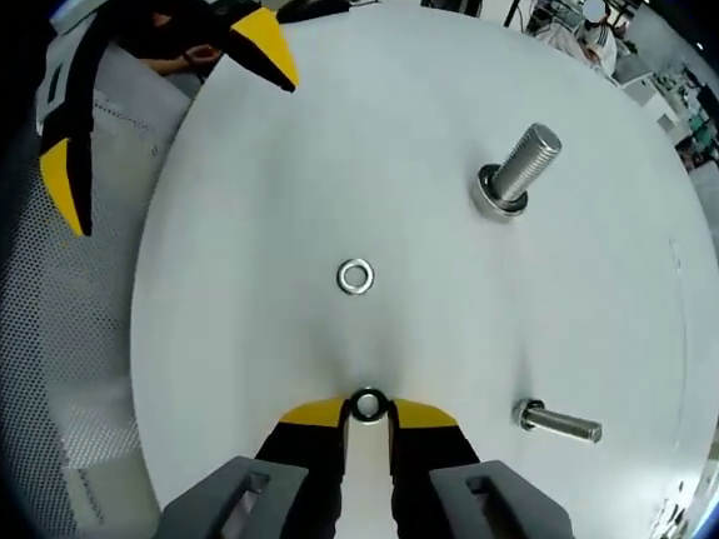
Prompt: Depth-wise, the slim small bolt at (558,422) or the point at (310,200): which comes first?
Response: the slim small bolt at (558,422)

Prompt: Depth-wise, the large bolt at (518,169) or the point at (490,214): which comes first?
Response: the large bolt at (518,169)

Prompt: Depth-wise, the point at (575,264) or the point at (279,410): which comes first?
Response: the point at (279,410)

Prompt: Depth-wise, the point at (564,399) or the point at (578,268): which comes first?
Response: the point at (564,399)

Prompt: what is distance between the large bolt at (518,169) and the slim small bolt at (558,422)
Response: 12.3 cm

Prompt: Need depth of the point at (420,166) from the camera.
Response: 15.4 cm

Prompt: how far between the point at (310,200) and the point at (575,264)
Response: 17.9 cm

